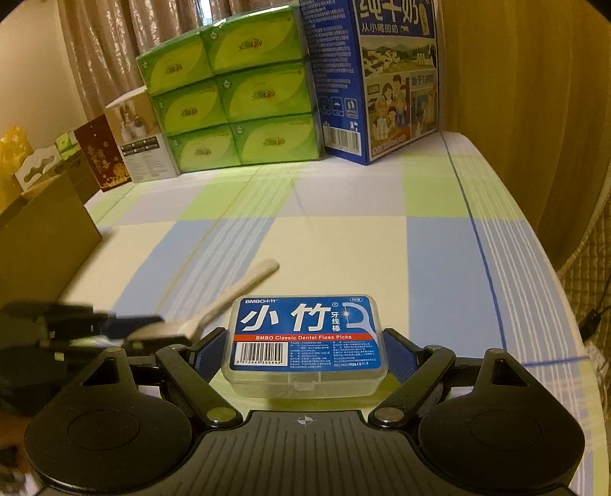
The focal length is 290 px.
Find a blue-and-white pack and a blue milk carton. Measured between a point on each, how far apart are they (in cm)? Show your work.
Blue-and-white pack: at (289, 347), depth ≈ 12.1 cm
Blue milk carton: at (372, 50), depth ≈ 27.8 cm
Offset in the image plane ≈ 31.7 cm
Depth offset = 27.8 - 12.1 = 15.7 cm
Distance = √(offset in the image plane² + depth offset²) = √(31.7² + 15.7²) = 35.4 cm
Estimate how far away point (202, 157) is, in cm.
44.1
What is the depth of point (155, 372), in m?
0.08
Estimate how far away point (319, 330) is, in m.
0.13
